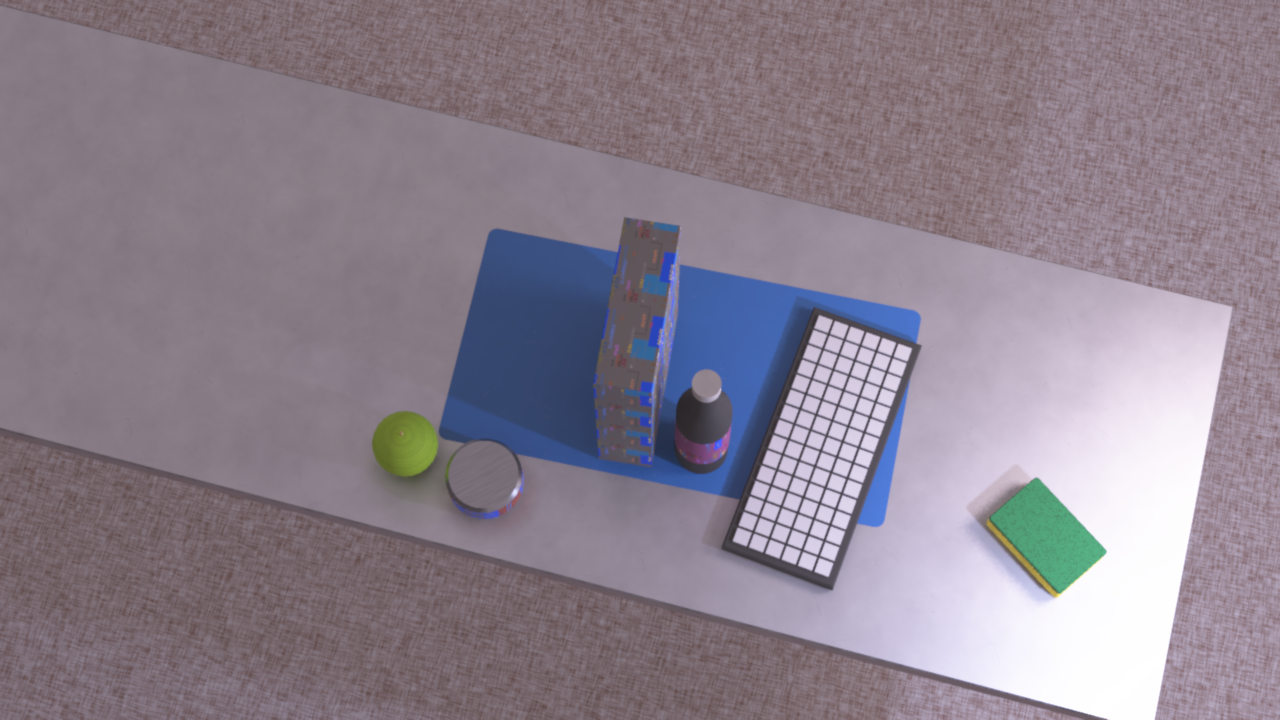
How far does the camera sit from the sponge seen at (x=1046, y=537)? (in m)
I'd estimate 2.35 m.

How far does the camera sit from the bottle seen at (x=703, y=424)? (in m)
I'd estimate 2.25 m.

How far does the camera sit from the can seen at (x=484, y=478)? (in m)
I'd estimate 2.36 m.

How far does the camera sit from the keyboard seen at (x=822, y=448)? (in m)
I'd estimate 2.40 m.

How far does the camera sit from the surface at (x=377, y=456)? (in m)
I'd estimate 2.36 m.

How far does the camera sit from the surface at (x=427, y=451)? (in m)
I'd estimate 2.36 m.

